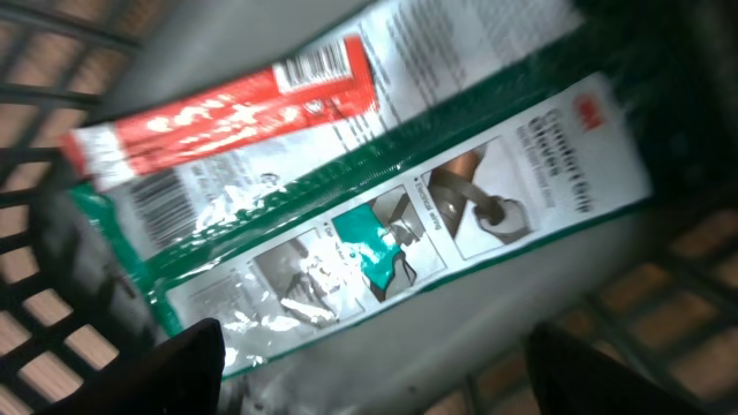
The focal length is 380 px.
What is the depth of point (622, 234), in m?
0.175
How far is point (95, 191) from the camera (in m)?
0.197
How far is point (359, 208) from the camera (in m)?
0.182
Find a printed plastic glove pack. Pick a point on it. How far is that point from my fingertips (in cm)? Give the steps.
Where the fingertips would meet: at (368, 340), depth ≈ 9.5 cm
Printed plastic glove pack: at (544, 117), depth ≈ 16.2 cm
Ahead = object depth - fingertip depth = 16.2 - 9.5 = 6.7 cm
Right of the fingertips ≈ 7.6 cm
Down from the fingertips ≈ -7.3 cm
Distance = √(ahead² + right² + down²) = √(6.7² + 7.6² + (-7.3)²) = 12.5 cm
